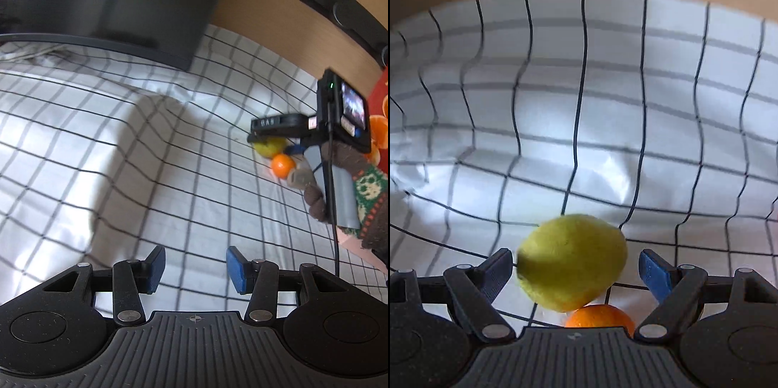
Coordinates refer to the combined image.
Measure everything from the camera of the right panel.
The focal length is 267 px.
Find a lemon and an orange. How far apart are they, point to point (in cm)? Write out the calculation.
Lemon: pixel (571, 262), depth ≈ 13.8 cm
Orange: pixel (600, 315), depth ≈ 13.3 cm
Offset across the image ≈ 3.4 cm
Depth offset = 13.8 - 13.3 = 0.5 cm
Distance = √(offset across the image² + depth offset²) = √(3.4² + 0.5²) = 3.4 cm
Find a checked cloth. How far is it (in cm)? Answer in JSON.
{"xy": [607, 110], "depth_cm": 18.1}
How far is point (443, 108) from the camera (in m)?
0.211
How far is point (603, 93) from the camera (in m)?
0.185
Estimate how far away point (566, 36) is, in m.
0.194
